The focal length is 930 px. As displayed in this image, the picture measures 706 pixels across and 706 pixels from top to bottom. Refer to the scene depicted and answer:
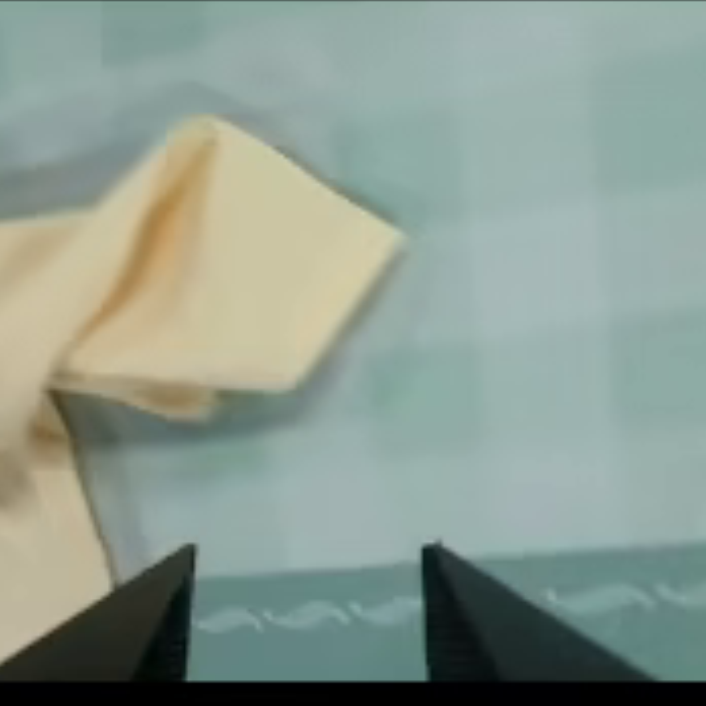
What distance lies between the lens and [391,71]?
310mm

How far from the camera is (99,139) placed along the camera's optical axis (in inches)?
13.54

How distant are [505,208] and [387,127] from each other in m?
0.047

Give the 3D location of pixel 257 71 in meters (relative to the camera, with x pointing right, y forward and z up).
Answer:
(-0.033, 0.323, 0.097)

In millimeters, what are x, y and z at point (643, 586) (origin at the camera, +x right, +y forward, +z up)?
(95, 309, -77)

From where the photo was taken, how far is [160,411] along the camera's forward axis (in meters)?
0.347

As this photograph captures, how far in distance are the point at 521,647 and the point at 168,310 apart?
22.1cm

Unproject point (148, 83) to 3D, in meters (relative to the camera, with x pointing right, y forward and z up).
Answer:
(-0.074, 0.335, 0.097)

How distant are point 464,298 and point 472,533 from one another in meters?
0.082

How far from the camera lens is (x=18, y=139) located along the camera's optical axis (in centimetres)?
35.3

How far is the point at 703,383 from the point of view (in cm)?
29.5

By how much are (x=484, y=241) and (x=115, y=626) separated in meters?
0.199

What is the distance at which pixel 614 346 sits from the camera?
0.988 feet

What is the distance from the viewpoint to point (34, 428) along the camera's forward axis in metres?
0.363

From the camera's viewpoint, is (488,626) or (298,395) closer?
(488,626)

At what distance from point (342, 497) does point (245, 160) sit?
0.405 feet

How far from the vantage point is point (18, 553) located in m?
0.381

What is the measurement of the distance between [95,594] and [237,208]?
0.561 feet

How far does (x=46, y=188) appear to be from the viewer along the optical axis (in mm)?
352

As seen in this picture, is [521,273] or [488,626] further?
[521,273]
